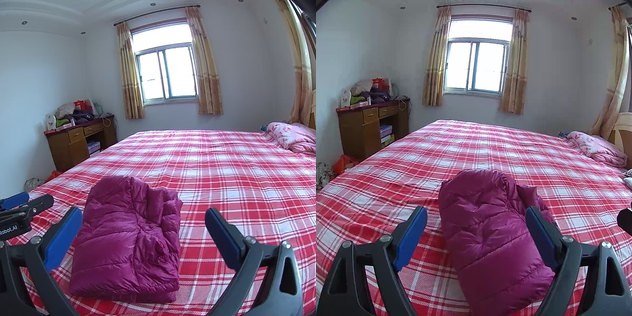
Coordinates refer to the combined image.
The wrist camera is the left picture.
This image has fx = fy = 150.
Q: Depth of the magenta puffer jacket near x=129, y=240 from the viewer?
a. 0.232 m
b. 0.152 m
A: a.
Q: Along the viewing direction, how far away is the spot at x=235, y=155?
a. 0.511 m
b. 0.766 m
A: b.
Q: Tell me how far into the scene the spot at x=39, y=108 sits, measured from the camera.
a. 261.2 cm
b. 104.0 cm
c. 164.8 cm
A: c.
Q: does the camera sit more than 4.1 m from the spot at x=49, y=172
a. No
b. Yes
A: a.
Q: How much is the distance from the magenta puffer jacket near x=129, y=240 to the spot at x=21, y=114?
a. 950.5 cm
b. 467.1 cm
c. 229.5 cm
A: c.
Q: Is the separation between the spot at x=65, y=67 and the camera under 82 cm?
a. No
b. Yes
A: a.
